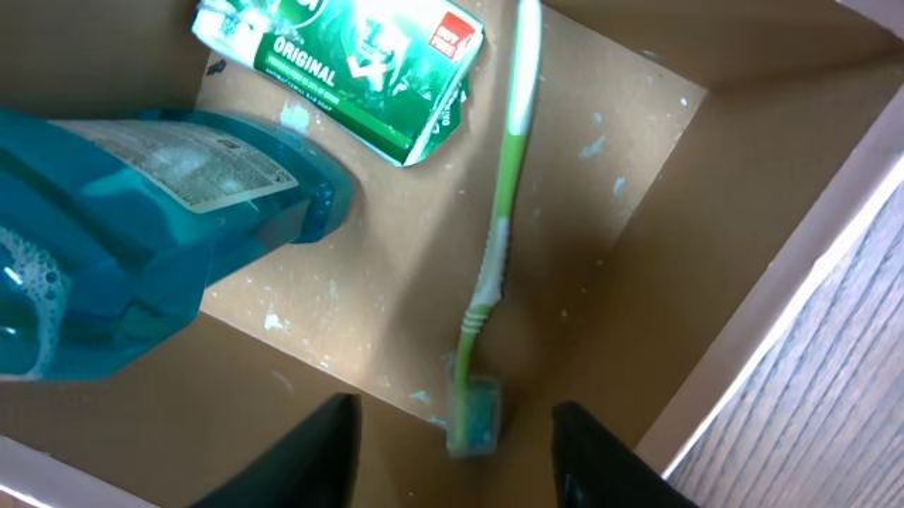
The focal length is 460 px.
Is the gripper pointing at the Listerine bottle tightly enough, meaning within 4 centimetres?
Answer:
no
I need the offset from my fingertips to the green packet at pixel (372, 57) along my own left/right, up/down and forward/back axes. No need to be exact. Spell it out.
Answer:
left three centimetres, up six centimetres, forward nine centimetres
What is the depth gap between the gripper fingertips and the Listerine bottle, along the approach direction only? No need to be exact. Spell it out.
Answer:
two centimetres
